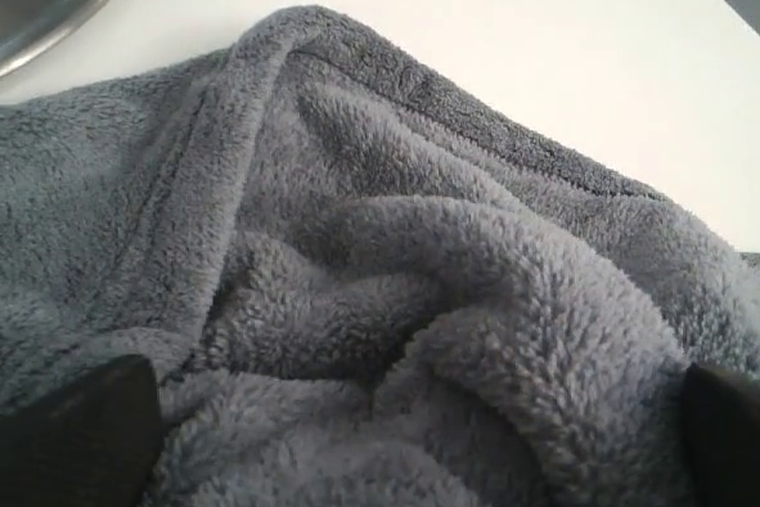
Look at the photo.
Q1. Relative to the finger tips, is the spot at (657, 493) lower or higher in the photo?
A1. lower

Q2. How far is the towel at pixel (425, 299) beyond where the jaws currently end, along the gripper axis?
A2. 0.040 m

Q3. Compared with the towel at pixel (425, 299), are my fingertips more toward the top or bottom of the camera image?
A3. bottom

